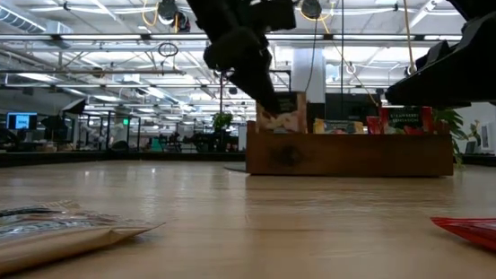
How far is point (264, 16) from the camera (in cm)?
34.3
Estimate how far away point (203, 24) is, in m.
0.350
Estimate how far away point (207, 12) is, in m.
0.344
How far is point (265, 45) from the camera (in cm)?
42.4
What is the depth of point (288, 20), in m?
0.342
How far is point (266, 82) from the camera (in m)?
0.360
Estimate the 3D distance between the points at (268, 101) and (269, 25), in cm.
9.4
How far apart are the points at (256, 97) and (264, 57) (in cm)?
5.0
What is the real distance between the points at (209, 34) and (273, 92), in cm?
10.5
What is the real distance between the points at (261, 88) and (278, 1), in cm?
10.4
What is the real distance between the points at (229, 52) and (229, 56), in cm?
0.3
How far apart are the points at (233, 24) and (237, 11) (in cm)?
7.8
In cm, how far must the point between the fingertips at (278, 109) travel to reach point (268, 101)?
1.8
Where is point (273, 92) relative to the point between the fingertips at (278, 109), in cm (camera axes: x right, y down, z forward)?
-0.7, -2.1, -1.3
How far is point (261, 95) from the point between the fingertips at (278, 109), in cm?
3.0
